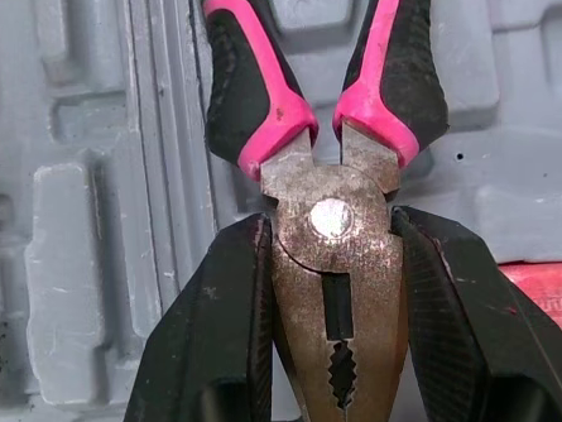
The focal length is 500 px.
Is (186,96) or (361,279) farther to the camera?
(186,96)

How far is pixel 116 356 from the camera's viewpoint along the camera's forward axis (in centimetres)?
12.7

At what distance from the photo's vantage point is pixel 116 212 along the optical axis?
0.127 metres

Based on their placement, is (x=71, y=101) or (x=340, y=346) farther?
(x=71, y=101)

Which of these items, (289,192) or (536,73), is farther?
(536,73)

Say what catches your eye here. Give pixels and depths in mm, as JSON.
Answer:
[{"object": "pliers", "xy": [330, 312], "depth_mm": 89}]

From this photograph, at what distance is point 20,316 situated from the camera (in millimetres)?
132

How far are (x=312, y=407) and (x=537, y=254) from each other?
68 millimetres

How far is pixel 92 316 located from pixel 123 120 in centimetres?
5.0

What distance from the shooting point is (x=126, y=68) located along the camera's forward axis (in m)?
0.122

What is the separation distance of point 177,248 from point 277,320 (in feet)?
0.143

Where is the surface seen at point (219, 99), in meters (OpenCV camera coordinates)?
(-0.013, -0.023, 0.102)

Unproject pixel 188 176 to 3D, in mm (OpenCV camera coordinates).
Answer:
(-23, -9, 127)

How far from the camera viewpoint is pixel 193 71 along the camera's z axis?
5.07 inches

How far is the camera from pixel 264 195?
0.094 m

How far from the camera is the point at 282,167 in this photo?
0.311 feet

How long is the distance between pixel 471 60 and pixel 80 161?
10.3 centimetres

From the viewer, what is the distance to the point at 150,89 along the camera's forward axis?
0.123m
